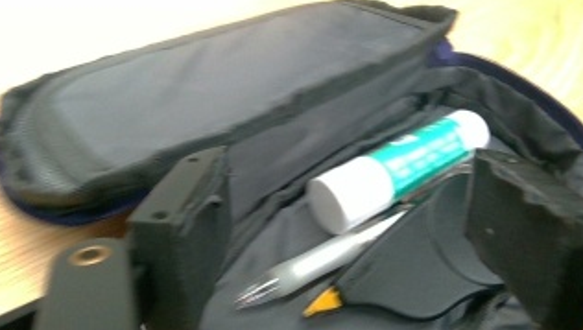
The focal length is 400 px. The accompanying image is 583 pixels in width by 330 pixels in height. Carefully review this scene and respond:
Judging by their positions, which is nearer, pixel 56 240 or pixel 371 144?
pixel 56 240

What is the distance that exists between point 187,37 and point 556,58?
0.915 feet

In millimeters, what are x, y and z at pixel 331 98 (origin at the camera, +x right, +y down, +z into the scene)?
(17, -28, 171)

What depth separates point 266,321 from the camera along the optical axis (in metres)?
0.14

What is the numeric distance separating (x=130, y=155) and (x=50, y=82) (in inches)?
2.53

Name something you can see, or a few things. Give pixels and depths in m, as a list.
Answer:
- slim grey pen (325, 262): 0.160 m
- glue stick (399, 168): 0.169 m

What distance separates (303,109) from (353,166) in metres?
0.03

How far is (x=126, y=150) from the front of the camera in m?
0.14

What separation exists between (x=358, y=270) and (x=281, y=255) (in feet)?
0.10

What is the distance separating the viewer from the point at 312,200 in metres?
0.17

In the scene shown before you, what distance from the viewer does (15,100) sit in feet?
0.54

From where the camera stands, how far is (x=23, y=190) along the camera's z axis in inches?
5.39

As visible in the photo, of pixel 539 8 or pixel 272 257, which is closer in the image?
pixel 272 257

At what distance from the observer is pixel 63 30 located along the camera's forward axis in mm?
220

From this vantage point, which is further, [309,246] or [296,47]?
[296,47]

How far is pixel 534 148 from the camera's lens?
0.675ft

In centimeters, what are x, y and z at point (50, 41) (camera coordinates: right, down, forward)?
(-12.5, -6.4, 21.4)

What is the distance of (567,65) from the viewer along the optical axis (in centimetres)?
30.1
